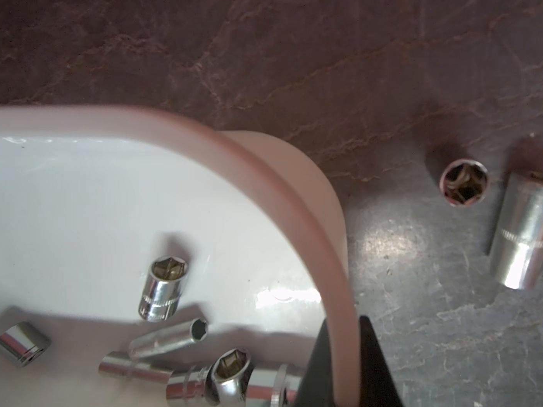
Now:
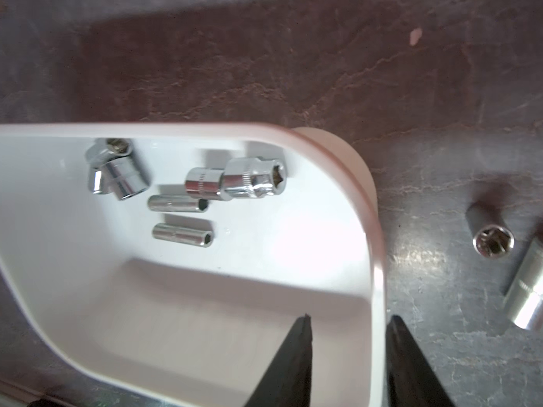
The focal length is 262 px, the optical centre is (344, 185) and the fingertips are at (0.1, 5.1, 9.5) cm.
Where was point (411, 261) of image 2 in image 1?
[371, 237]
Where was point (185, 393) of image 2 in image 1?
out of view
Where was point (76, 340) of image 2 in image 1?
out of view
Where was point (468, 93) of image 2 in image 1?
out of view
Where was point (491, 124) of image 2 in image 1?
[436, 35]
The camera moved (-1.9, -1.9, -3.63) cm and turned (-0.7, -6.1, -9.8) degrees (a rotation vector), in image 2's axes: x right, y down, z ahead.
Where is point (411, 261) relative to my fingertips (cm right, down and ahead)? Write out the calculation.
Same point in image 1: (371, 237)
Lens distortion: small
Without the rotation = (371, 237) rotated by (0.7, 6.1, 9.8) degrees = (390, 241)
Shift in x = 390 - 411 = -21 px
Pixels from centre = 390 - 344 = 46 px
Depth = (focal length * move right - pixels from centre * move ahead) / shift = (262 * (-1.9) - 46 * (-3.63)) / (-21) = (-497.8 - (-166.98)) / (-21) = -330.82 / (-21) = 15.8 cm
Right of the camera: about 4.0 cm
Down from the camera: about 4.3 cm
Offset = (right, down, depth) - fingertips = (4.0, 4.3, 15.8) - (0.1, 5.1, 9.5) = (3.9, -0.8, 6.3) cm
If I closed now, would that point be between the fingertips? no
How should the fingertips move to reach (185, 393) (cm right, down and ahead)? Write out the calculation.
Same point in image 1: out of view, so can't triangulate
Depth by eye: about 16.5 cm
Right of the camera: about -10.1 cm
Down from the camera: about 12.3 cm
Offset = (right, down, depth) - fingertips = (-10.1, 12.3, 16.5) - (0.1, 5.1, 9.5) = (-10.2, 7.2, 7.0) cm
If I closed now, would that point be between the fingertips? no
